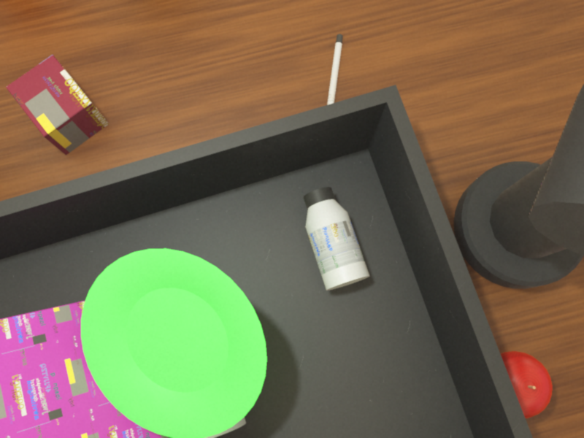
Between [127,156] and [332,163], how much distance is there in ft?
0.72

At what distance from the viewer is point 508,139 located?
596 mm

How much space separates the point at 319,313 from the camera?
551 mm

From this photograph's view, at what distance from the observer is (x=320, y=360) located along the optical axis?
54.1 centimetres

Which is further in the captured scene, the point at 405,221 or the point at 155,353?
the point at 405,221

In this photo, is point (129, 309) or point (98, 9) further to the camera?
point (98, 9)

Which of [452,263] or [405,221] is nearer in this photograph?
[452,263]

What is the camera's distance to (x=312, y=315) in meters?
0.55

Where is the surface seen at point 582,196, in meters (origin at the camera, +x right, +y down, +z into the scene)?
(0.181, -0.014, 0.342)

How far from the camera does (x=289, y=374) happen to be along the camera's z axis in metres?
0.54

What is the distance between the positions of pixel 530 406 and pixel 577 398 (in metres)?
0.09

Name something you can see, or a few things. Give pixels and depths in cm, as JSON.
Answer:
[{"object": "box", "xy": [57, 105], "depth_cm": 54.2}, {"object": "bottle", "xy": [333, 240], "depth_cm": 52.2}]

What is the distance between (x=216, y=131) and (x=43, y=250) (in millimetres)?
217

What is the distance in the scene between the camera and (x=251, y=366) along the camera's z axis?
428 millimetres

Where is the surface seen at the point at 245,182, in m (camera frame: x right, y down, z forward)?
(-0.048, -0.037, 0.571)

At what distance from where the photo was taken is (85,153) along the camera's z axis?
590mm

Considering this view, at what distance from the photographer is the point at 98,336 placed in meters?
0.46

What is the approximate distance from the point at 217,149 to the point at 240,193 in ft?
0.39
